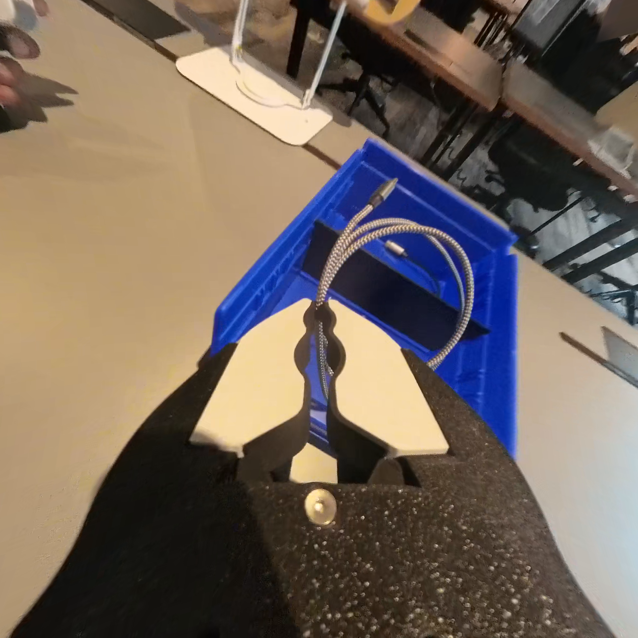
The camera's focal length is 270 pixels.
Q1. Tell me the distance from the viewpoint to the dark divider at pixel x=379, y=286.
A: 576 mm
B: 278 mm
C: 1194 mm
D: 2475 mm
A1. B

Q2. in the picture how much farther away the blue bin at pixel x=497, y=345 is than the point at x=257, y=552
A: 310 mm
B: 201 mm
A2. B

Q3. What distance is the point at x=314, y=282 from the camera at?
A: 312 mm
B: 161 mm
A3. A

